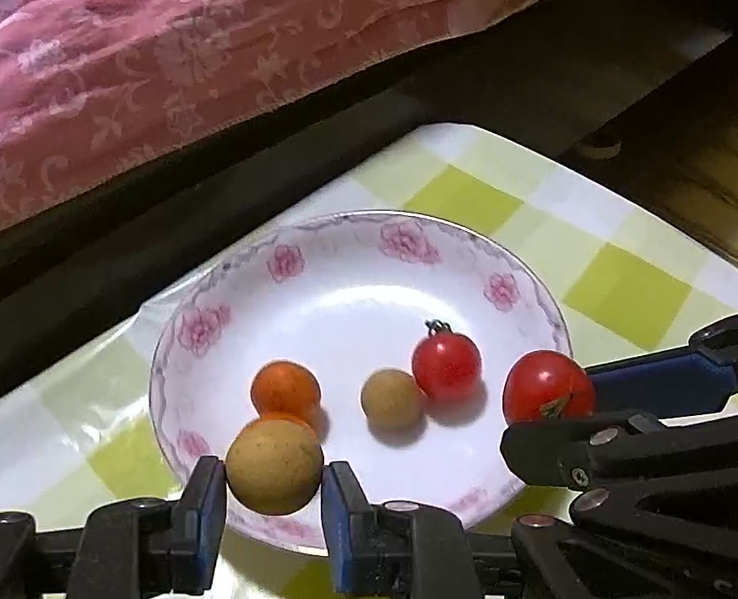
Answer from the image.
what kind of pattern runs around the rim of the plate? it has pink flowers with a greyish decorative border.
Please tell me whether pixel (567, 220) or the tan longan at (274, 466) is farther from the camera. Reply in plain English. Pixel (567, 220).
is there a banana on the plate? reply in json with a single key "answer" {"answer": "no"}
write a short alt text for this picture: robot grippers hold small round fruits over a floral plate on a checkered tablecloth.
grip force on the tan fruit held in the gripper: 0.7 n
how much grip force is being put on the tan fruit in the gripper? 0.7 n
